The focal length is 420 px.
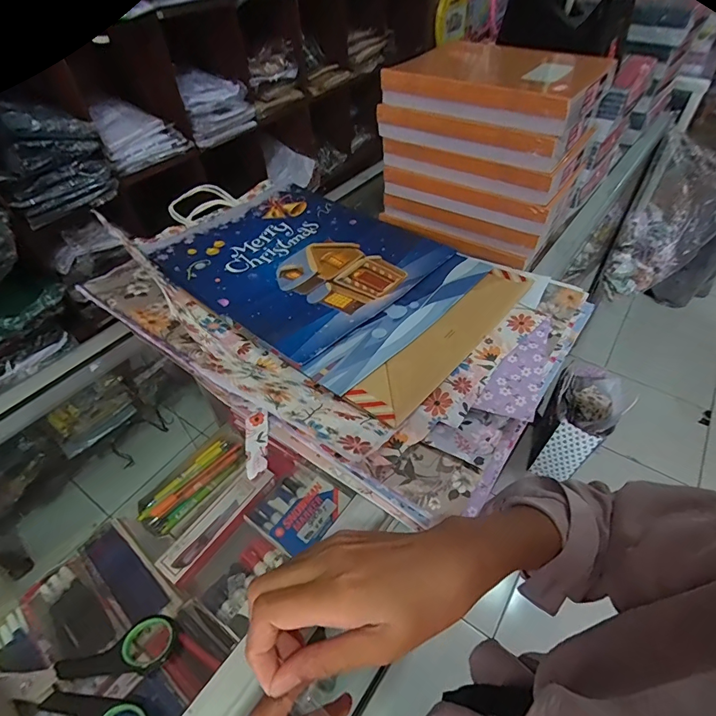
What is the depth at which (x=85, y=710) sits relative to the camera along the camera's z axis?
10.13 inches

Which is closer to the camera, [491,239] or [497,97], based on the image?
[497,97]

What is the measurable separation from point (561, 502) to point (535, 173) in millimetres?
314

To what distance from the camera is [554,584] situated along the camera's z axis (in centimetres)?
31.9

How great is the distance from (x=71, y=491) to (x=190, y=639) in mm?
1302

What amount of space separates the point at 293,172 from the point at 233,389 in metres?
1.460

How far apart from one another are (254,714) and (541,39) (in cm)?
74.7

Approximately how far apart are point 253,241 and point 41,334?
816 millimetres

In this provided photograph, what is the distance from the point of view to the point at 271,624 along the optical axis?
0.679 ft

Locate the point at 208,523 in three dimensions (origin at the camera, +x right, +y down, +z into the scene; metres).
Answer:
(-0.186, 0.206, 0.528)

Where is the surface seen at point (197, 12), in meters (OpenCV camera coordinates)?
(-0.421, -0.907, 1.112)

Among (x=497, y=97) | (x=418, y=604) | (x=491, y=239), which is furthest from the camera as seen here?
(x=491, y=239)

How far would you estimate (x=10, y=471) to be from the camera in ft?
3.728

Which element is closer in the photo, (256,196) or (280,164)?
(256,196)

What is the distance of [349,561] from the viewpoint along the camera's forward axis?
0.728 feet

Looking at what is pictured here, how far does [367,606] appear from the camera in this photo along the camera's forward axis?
0.209 meters

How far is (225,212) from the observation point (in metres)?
0.623

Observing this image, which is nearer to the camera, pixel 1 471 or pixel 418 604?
pixel 418 604

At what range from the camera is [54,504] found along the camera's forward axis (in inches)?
55.55

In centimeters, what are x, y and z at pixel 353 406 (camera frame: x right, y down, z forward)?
(-0.4, 4.2, 36.6)

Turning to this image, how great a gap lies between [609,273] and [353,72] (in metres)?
1.090

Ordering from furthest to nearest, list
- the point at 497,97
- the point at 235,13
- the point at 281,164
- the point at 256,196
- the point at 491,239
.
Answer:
the point at 281,164 → the point at 235,13 → the point at 256,196 → the point at 491,239 → the point at 497,97

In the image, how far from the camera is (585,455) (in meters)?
1.313
